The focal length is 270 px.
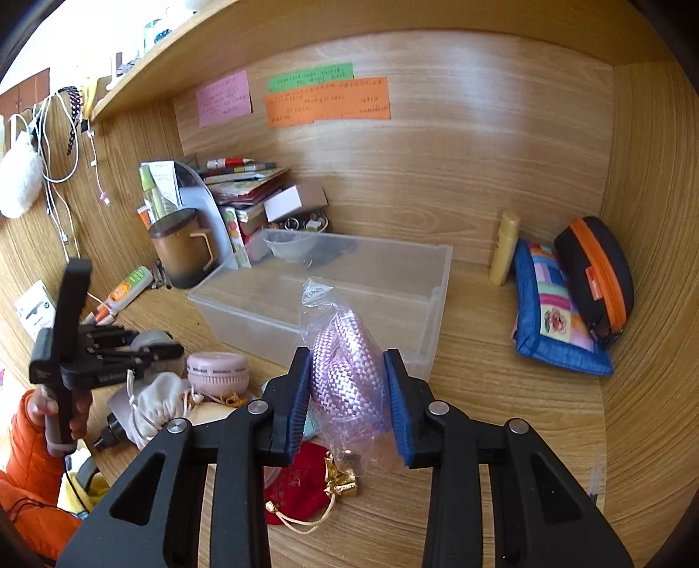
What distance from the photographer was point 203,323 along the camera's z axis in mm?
336

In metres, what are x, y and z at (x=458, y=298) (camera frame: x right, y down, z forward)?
(0.147, 0.011, 0.332)

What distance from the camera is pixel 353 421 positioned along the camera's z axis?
0.305ft

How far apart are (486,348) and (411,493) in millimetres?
173

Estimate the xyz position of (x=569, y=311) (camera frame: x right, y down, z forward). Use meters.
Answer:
(0.226, 0.022, 0.202)

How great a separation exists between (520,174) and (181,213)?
0.51 meters

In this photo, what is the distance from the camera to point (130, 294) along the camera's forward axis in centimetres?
38.5

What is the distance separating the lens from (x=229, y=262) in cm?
31.7

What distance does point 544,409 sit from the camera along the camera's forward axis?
190 mm

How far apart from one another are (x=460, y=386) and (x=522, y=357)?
0.283 feet

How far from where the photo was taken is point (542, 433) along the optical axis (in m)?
0.17

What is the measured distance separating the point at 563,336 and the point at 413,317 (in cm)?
17.4

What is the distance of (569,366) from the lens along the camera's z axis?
0.18m

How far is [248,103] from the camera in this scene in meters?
0.36

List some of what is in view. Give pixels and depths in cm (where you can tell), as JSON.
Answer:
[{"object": "clear plastic bin", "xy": [331, 288]}, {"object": "blue patchwork pouch", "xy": [554, 315], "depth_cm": 20.4}]

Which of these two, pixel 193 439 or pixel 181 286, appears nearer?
pixel 193 439

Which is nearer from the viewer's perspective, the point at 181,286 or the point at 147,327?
the point at 147,327

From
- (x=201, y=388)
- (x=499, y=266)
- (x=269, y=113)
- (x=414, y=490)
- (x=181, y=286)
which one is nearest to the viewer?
(x=414, y=490)
